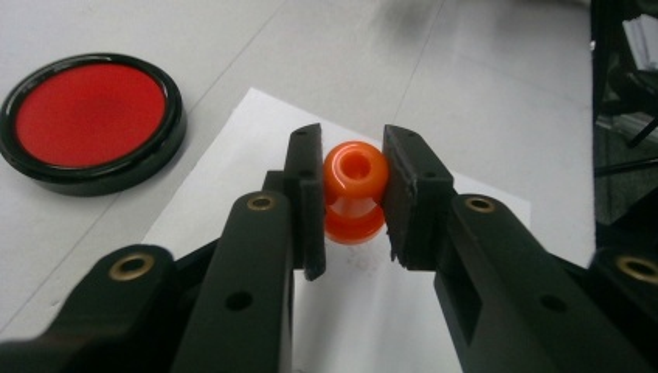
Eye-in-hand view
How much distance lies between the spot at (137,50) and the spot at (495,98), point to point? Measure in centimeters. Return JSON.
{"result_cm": 20.0}
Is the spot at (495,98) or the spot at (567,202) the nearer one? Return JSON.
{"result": "spot at (567,202)"}
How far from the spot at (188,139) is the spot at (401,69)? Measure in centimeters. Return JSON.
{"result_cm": 12.4}
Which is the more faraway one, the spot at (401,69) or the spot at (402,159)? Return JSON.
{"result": "spot at (401,69)"}
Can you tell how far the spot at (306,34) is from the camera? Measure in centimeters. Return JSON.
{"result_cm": 19.9}
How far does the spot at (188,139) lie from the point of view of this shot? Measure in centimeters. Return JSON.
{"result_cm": 15.4}
